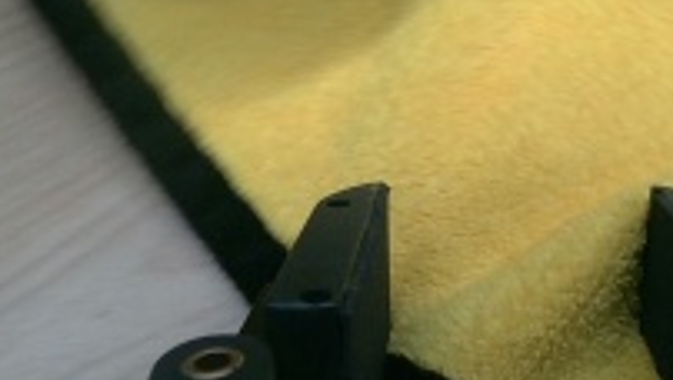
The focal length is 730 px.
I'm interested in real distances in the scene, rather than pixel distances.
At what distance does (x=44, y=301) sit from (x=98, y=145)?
1.11 inches

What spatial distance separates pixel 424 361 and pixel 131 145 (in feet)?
0.197

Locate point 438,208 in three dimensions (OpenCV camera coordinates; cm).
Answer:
(1.5, 0.3, 10.4)

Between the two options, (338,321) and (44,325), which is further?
(44,325)

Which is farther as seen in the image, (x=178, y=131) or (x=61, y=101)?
(x=61, y=101)

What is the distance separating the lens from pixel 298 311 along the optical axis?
7.2 cm

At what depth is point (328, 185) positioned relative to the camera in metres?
0.109

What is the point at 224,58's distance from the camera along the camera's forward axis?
0.127m

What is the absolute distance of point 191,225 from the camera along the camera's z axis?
4.43 inches

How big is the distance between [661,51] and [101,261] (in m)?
0.099

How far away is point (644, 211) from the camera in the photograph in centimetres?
9.8

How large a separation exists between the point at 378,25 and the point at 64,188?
0.061m

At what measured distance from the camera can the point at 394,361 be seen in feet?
0.319

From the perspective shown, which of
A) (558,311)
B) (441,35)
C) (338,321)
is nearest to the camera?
(338,321)

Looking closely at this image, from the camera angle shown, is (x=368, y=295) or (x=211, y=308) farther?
(x=211, y=308)

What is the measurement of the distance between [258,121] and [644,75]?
0.062 meters

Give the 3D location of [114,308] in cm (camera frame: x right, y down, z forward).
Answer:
(-3.5, 1.9, 12.4)

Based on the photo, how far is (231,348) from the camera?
0.072 meters

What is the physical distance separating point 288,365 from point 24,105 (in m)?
0.092

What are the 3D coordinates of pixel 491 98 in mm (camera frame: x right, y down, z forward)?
(24, -14, 108)

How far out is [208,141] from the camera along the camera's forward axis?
0.383ft

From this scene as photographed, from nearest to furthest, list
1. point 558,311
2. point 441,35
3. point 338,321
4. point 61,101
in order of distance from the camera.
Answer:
point 338,321, point 558,311, point 441,35, point 61,101

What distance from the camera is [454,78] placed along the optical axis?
0.364 ft
